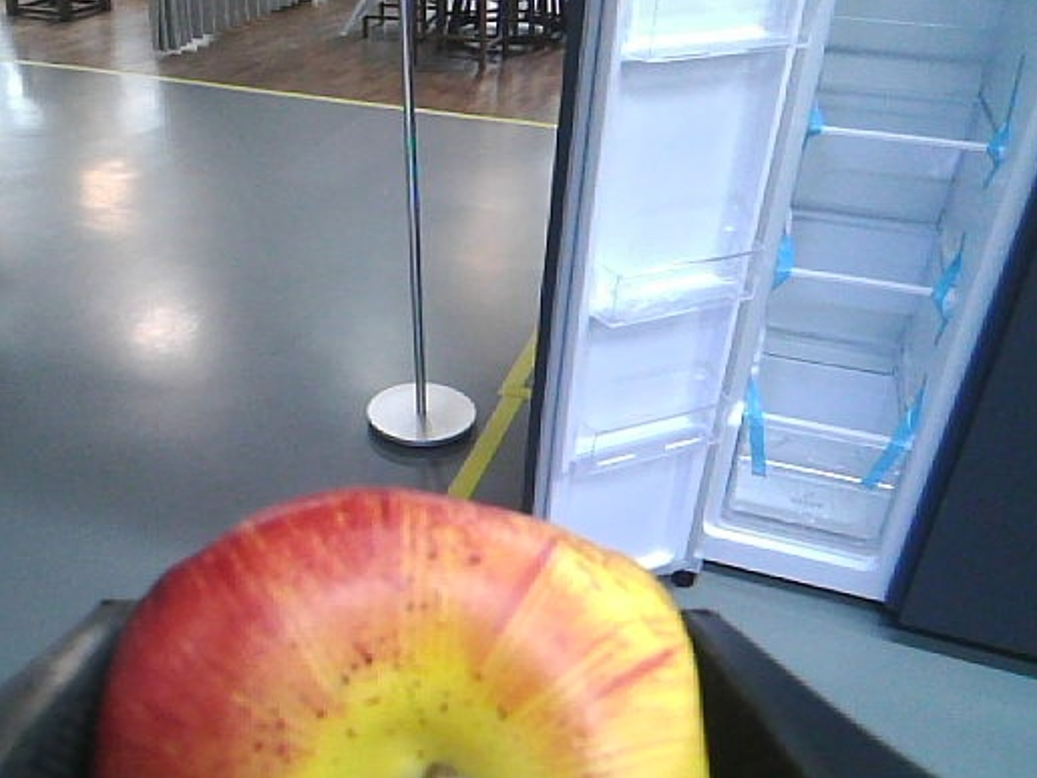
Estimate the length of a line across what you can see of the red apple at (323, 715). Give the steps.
Real span ≈ 5.8 cm
Edges: (103, 715), (700, 715)
Span in pixels = 700 - 103 = 597 px
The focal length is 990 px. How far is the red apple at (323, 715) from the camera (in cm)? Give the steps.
Distance = focal length · real span / span in pixels = 990 · 5.8 / 597 = 9.6 cm
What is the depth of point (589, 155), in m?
1.35
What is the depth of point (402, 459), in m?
2.35
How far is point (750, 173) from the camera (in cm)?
148.3
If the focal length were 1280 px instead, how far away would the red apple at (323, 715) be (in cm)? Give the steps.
Distance = focal length · real span / span in pixels = 1280 · 5.8 / 597 = 12.4 cm
